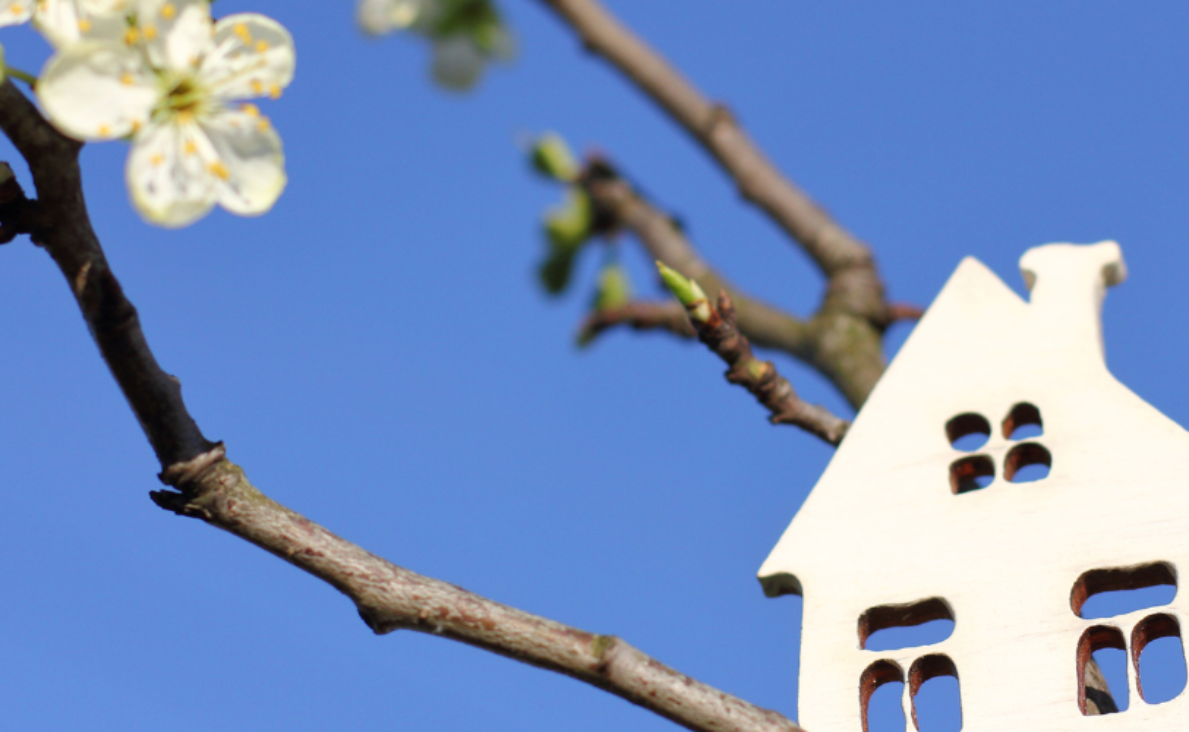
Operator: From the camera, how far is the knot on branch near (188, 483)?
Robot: Depth: 6.6 in.
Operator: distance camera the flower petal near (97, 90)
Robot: 6.1 in or so.
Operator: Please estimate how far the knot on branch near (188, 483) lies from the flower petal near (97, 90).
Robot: That's roughly 1.4 in.
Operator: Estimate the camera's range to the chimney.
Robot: It's 8.6 in away.
